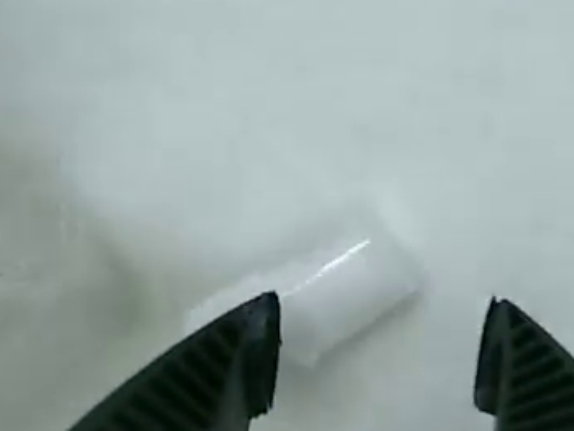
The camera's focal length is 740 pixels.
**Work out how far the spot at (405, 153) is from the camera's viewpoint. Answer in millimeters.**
~140 mm

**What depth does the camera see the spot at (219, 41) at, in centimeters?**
~13.6 cm

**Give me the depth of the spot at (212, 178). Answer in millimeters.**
~147 mm

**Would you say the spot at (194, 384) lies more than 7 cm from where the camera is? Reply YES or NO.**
YES

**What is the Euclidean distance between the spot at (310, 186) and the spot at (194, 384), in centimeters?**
~5.0 cm

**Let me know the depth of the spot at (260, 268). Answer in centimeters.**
~15.4 cm

